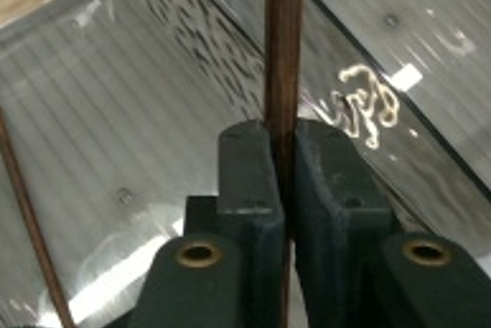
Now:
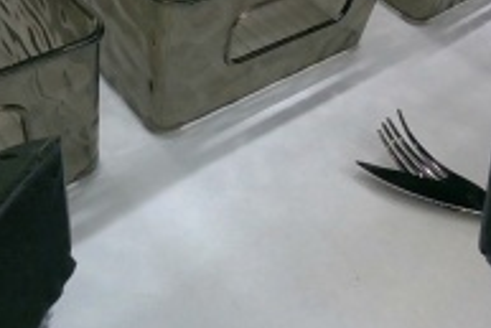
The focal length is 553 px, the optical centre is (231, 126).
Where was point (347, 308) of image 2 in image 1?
out of view
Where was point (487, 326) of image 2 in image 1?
out of view
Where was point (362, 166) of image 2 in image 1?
out of view
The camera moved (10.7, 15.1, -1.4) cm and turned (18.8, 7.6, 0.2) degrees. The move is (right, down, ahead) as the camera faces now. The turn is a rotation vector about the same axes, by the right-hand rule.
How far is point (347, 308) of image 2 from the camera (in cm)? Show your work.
In image 1: out of view, so can't triangulate
Depth by eye ~ 21.3 cm
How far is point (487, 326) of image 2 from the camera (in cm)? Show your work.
In image 1: out of view, so can't triangulate
Depth by eye ~ 21.8 cm
